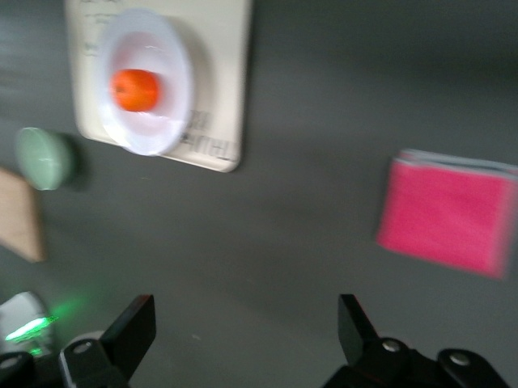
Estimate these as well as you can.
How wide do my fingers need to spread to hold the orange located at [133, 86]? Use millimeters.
around 76 millimeters
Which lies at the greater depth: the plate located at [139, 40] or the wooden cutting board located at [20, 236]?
the wooden cutting board
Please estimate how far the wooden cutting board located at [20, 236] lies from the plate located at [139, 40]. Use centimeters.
around 73.4 centimeters
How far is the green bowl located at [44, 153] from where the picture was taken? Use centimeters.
around 70.4 centimeters
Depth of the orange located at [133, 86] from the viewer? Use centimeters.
around 47.6 centimeters
